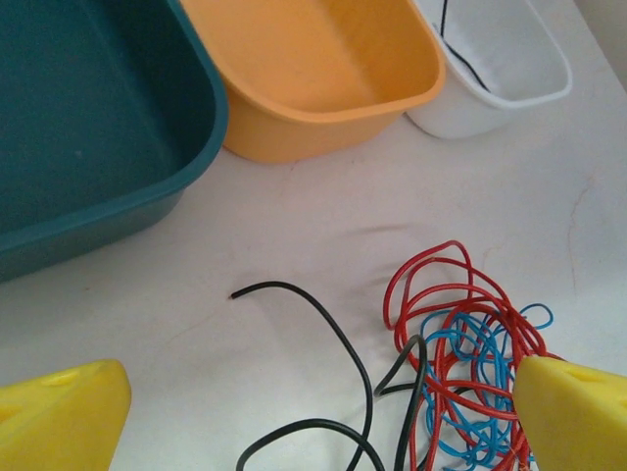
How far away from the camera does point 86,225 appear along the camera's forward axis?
128mm

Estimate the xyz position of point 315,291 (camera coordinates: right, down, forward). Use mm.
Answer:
(1, 33, 225)

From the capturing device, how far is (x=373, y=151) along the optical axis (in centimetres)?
28.7

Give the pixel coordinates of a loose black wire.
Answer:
(284,285)

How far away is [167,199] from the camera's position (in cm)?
15.1

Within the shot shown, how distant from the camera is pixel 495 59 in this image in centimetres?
37.7

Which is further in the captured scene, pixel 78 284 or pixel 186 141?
pixel 186 141

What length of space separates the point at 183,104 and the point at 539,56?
0.328 meters

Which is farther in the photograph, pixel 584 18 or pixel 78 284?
pixel 584 18

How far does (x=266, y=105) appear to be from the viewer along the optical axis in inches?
6.92

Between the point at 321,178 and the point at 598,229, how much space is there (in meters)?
0.307

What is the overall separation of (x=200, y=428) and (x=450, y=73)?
0.259 meters

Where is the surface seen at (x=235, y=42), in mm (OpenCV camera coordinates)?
(-54, -132, 264)

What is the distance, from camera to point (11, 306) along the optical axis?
0.162 metres

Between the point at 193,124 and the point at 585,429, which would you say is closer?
the point at 585,429

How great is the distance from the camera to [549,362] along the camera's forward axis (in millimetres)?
85

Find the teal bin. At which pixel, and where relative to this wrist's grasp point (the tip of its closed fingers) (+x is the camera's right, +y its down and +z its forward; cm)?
[88, 128], offset (-12.0, -9.1, 10.7)

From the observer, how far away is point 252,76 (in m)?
0.260

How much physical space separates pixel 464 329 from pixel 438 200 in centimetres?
9.9
